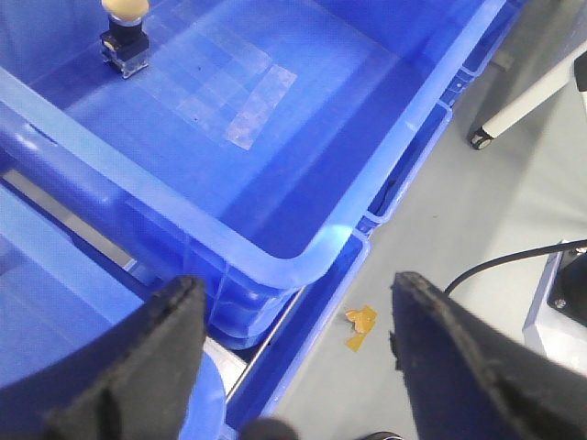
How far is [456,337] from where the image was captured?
3.40 inches

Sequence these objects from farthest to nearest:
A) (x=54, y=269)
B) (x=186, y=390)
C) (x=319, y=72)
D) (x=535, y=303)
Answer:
1. (x=319, y=72)
2. (x=535, y=303)
3. (x=54, y=269)
4. (x=186, y=390)

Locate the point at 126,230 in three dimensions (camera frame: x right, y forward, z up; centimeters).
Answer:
(-10.2, 27.6, -1.8)

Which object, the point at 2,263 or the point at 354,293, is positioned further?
the point at 354,293

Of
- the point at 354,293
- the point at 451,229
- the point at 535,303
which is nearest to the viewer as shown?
the point at 535,303

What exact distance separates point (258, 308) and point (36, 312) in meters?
0.180

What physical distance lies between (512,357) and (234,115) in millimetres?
442

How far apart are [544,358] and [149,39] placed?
0.535 m

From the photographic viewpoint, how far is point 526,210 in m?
1.527

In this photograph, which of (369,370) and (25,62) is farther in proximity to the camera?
(369,370)

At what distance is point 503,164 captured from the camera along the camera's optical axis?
163.0 centimetres

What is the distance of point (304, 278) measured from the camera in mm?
228

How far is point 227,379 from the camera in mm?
339

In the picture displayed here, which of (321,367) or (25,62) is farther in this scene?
(321,367)

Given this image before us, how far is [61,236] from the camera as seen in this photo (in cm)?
21.2

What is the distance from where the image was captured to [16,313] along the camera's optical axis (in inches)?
13.31

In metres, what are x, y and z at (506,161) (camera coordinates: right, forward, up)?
(0.766, 1.643, 0.144)

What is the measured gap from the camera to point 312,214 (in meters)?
0.445

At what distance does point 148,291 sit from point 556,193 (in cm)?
161.1

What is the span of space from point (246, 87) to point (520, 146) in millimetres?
1487

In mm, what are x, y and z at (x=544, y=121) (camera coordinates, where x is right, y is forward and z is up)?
(988, 1804, 317)

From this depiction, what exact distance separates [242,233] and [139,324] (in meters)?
0.330

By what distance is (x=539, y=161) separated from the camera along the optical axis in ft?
5.492
